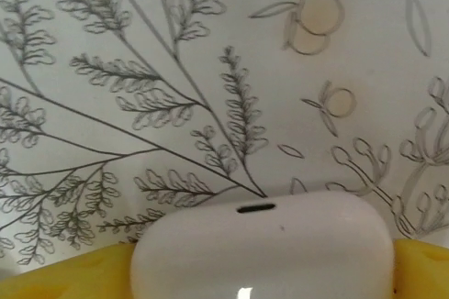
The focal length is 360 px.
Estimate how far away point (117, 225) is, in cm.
8.8
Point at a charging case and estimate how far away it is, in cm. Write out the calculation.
Pixel: (290, 268)
Endpoints: (131, 266), (392, 266)
Apparent span = 392 - 131 = 261 px
Real span ~ 5.7 cm
Distance = focal length * real span / apparent span = 360 * 5.7 / 261 = 7.9 cm
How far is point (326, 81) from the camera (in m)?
0.079
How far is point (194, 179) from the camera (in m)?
0.085
